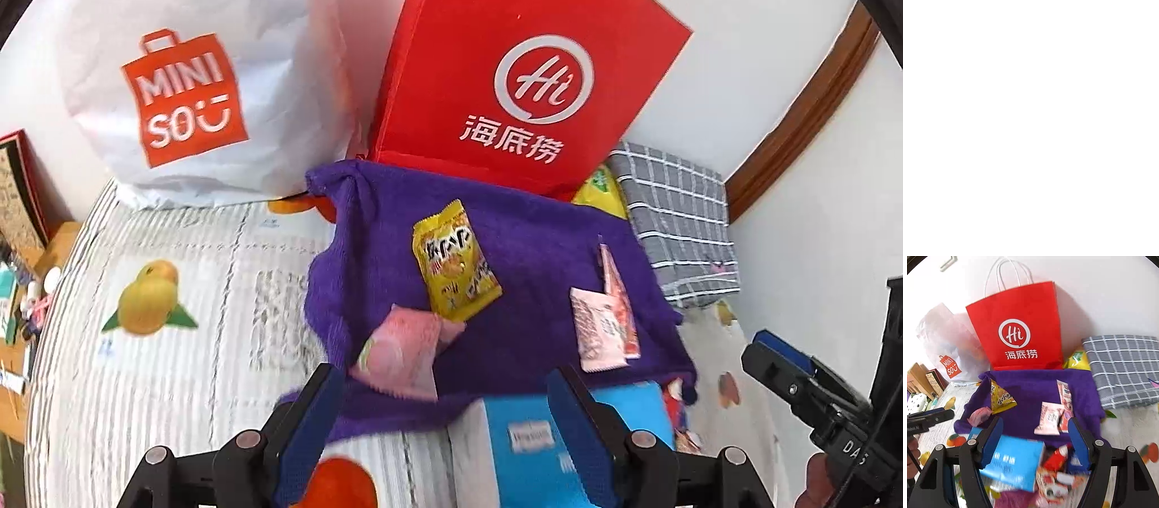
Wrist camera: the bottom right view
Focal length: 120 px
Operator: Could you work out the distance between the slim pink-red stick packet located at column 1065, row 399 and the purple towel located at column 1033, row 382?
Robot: Looks like 12.7 centimeters.
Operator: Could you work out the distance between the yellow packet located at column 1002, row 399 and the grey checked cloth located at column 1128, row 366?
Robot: Looks like 37.1 centimeters.
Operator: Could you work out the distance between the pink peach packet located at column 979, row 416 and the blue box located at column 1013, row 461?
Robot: Looks like 15.9 centimeters.
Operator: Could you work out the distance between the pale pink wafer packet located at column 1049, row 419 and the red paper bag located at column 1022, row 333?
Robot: Looks like 21.0 centimeters.
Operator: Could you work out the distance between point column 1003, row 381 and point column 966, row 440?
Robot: Looks like 21.6 centimeters.
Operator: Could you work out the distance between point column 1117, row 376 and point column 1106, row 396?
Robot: Looks like 7.9 centimeters.
